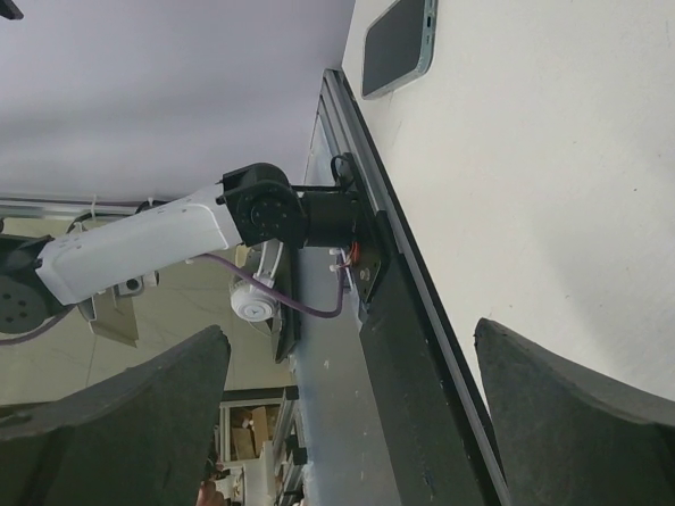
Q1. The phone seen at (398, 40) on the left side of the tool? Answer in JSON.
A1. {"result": false}

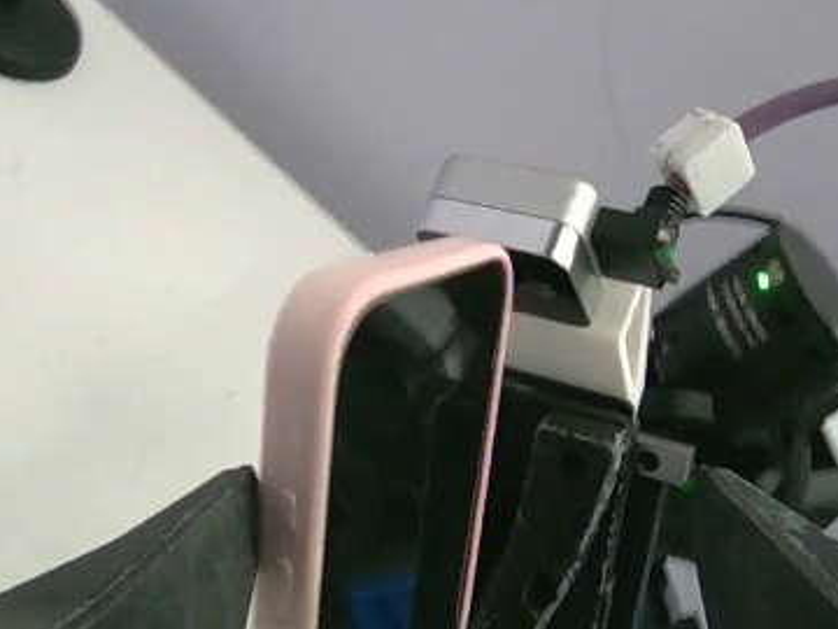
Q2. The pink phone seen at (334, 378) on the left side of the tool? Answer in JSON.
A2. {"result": true}

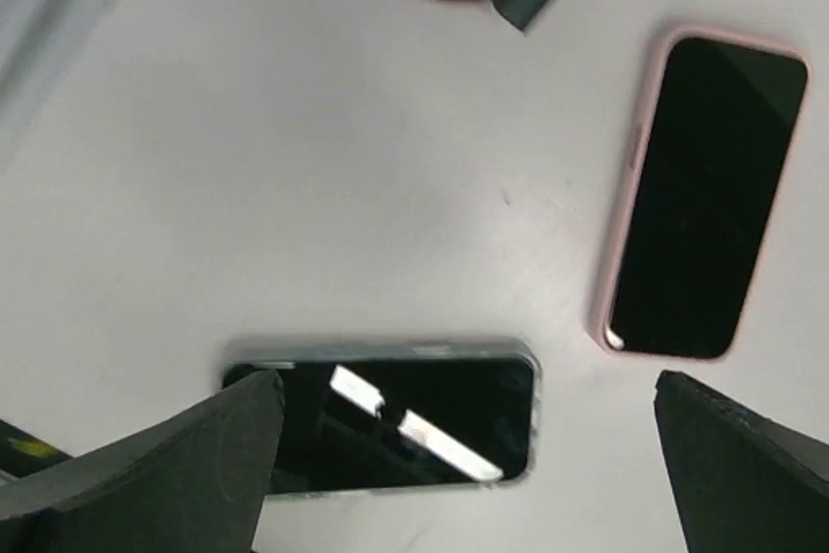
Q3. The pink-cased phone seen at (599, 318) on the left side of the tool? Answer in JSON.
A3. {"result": false}

